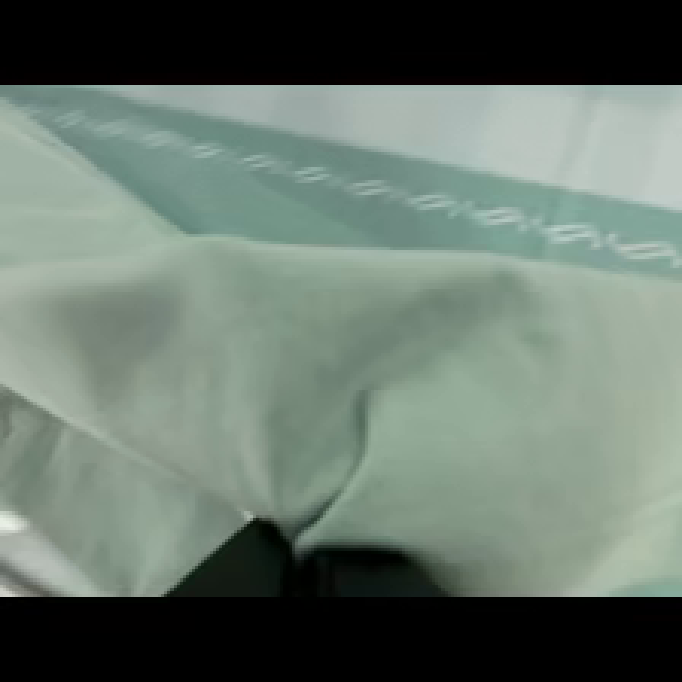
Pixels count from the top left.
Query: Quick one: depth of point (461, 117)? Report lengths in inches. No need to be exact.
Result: 14 in, roughly.
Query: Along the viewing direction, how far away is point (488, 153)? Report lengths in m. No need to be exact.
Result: 0.34 m from the camera.
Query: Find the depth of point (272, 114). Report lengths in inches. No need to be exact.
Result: Close to 15 in.
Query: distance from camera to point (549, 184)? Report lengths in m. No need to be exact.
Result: It's roughly 0.33 m from the lens.
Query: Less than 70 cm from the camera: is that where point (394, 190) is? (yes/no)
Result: yes
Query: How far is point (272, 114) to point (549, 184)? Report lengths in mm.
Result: The distance is about 154 mm.
